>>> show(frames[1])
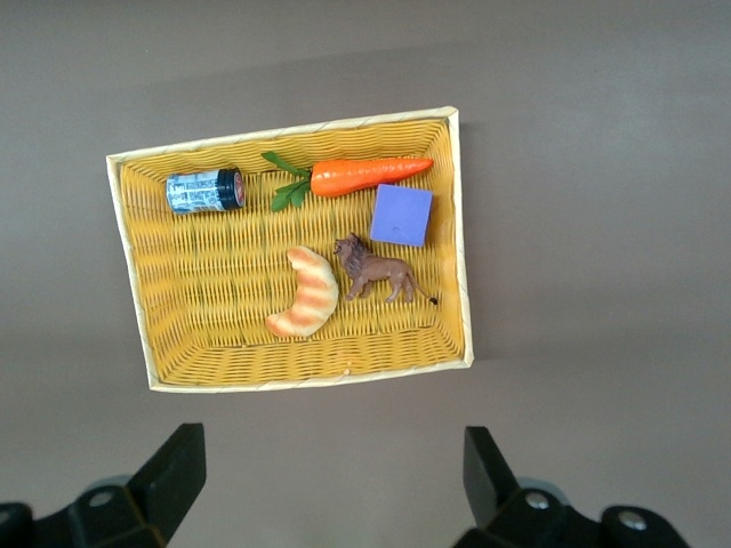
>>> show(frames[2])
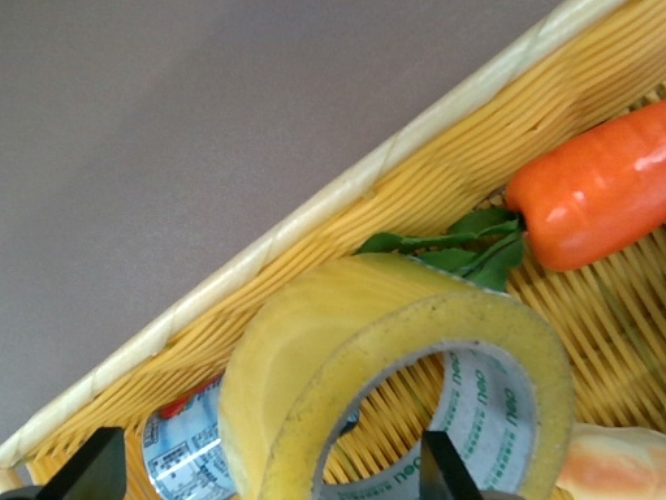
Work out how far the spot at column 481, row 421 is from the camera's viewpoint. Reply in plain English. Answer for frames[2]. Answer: I'd estimate 18.6 cm.
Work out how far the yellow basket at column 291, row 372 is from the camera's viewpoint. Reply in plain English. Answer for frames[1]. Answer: It's 52.9 cm away.
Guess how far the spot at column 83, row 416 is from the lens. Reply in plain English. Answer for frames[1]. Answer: 60.5 cm.
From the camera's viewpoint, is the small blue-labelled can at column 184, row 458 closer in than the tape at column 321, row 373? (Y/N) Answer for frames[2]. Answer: N.
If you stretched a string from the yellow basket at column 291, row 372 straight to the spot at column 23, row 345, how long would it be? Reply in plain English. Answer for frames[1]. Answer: About 38.2 cm, straight-line.
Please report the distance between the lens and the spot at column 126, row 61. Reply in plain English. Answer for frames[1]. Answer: It's about 53.5 cm away.
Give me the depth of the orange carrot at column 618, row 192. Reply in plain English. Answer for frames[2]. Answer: It's roughly 16.4 cm from the lens.
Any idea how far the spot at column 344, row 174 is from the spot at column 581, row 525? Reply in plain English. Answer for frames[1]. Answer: roughly 44.7 cm
